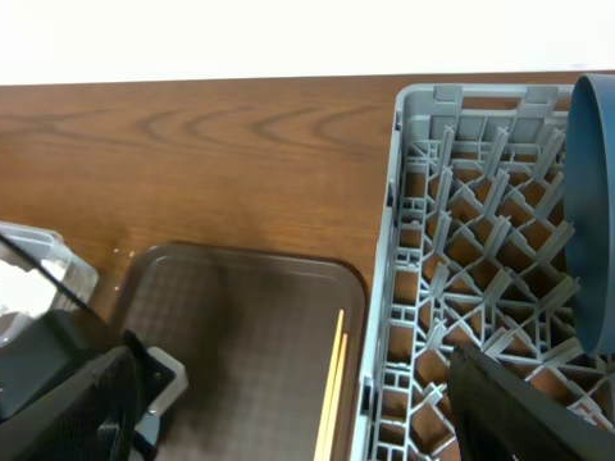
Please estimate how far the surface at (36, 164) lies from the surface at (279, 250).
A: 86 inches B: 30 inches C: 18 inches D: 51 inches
C

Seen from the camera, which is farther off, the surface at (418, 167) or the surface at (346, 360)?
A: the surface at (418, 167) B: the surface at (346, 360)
A

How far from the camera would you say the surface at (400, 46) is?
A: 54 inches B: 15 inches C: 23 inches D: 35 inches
C

